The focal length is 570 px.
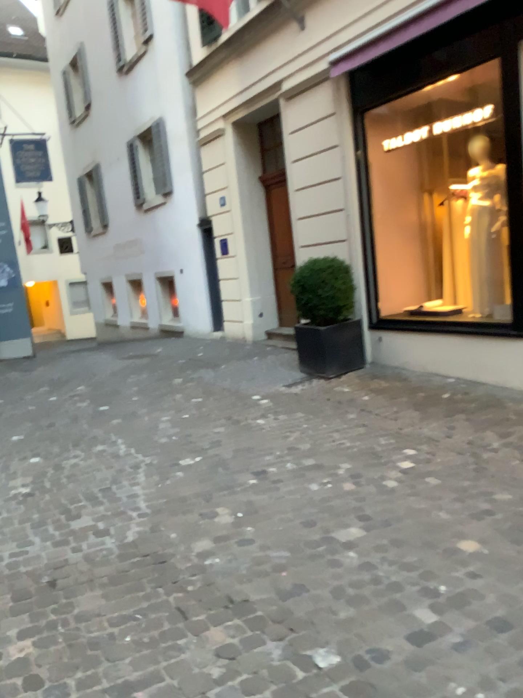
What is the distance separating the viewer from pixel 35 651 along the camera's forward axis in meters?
2.17

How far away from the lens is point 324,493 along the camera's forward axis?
354 cm

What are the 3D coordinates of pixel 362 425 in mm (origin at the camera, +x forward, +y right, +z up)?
(4938, 882, -725)

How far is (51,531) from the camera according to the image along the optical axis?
316 cm

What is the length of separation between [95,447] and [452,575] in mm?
2991

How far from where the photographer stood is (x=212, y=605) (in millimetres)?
2430

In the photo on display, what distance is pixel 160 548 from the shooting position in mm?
2932

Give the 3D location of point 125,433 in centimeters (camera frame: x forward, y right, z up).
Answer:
(498, -118, -80)

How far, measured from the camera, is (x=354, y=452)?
4.26 meters

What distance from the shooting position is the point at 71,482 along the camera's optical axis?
152 inches

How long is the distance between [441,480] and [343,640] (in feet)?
5.79

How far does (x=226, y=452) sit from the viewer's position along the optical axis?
4.38m

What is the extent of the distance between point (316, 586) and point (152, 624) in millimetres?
722

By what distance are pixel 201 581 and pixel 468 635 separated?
115 cm

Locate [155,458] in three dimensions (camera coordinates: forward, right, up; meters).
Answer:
(4.31, -0.79, -0.88)

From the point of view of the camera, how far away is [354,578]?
8.50 feet
